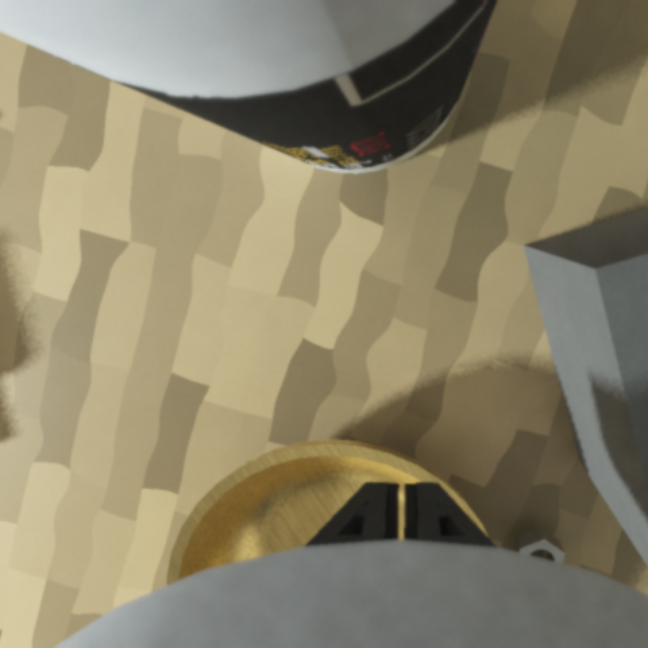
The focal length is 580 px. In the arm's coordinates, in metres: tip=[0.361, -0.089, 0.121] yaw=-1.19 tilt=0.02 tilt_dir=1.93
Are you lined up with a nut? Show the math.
Nut: pixel (540, 542)
Spot straight below the gripper: (407, 410)
Offset right in the image ≈ 0.039 m
Offset up in the image ≈ -0.036 m
Image right, in the arm's axes = (cos(yaw), sin(yaw)) = (cos(-1.19), sin(-1.19)) = (0.372, -0.928)
Image up, in the arm's axes = (-sin(yaw), cos(yaw)) = (0.928, 0.372)
Move = offset right × image right + offset up × image up = 0.039 × (0.372, -0.928) + (-0.036) × (0.928, 0.372) = (-0.019, -0.050) m
Goal = tip + move = (0.361, -0.089) + (-0.019, -0.050) = (0.342, -0.139) m
Length of the move = √((-0.019)² + (-0.050)²) = 0.053 m
Lined up (within 0.02 m)? 0.053 ≥ 0.02, so no
